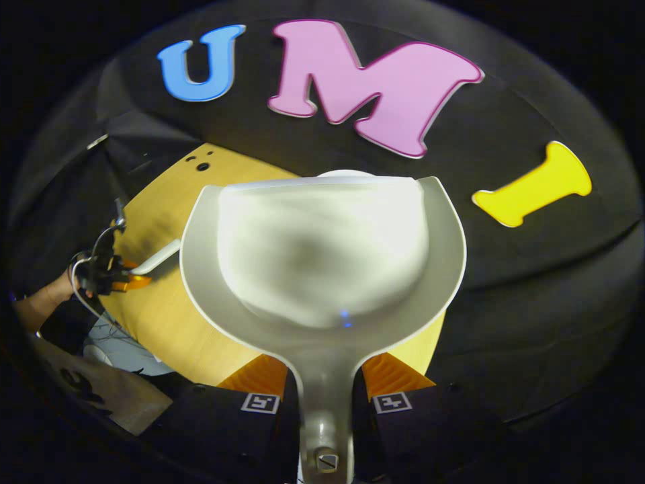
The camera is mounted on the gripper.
| pixel (228, 134) distance to camera (m) | 0.586 |
| pixel (385, 284) distance from pixel (329, 223) (m) | 0.071 |
| sensor-to-pixel (496, 158) distance (m) | 0.259 |
| pixel (329, 223) depth estimate (m) | 0.172 |
| distance between pixel (228, 134) and pixel (421, 99) (m) | 0.602 |
| distant one of pixel (284, 107), pixel (385, 284) | pixel (284, 107) |
